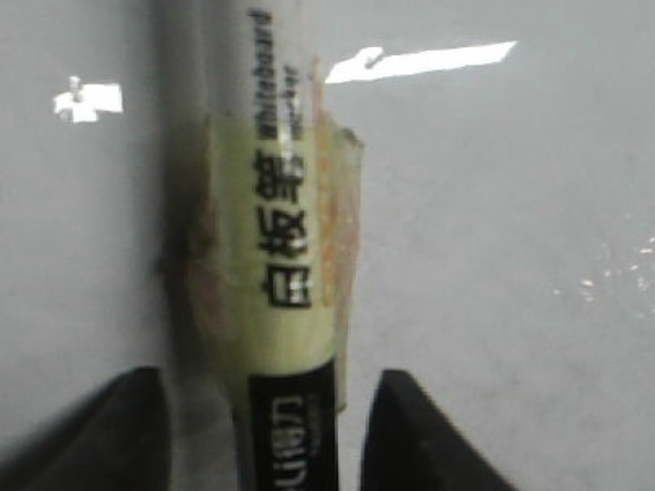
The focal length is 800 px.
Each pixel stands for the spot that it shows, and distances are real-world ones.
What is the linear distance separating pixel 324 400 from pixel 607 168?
94mm

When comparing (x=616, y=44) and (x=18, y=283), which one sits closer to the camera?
(x=18, y=283)

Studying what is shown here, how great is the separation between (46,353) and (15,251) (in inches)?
0.65

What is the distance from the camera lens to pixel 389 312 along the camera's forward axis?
15.0cm

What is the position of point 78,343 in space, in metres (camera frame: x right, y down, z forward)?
(-0.037, 0.015, 0.120)

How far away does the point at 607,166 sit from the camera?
17.3 cm

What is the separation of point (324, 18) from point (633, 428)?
0.129 m

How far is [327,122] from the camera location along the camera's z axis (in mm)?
106

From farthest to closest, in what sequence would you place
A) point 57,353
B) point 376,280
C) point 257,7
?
point 376,280
point 57,353
point 257,7

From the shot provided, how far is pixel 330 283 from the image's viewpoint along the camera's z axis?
107mm

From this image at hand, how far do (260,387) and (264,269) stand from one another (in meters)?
0.016

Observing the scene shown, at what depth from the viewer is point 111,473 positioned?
0.084 m

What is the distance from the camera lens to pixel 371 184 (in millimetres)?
141

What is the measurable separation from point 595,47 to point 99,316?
11.0 cm

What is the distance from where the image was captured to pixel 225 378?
111 millimetres

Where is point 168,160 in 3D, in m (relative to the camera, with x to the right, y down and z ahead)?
(-0.024, -0.013, 0.120)

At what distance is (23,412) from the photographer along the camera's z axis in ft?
0.386

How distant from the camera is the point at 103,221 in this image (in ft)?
0.384

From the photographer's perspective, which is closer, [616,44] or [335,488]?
[335,488]

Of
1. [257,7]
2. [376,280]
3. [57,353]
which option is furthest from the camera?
[376,280]

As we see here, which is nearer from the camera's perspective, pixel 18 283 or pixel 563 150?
pixel 18 283

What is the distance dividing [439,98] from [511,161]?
0.023 m

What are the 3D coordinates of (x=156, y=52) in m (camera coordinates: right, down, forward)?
(-0.025, -0.028, 0.115)
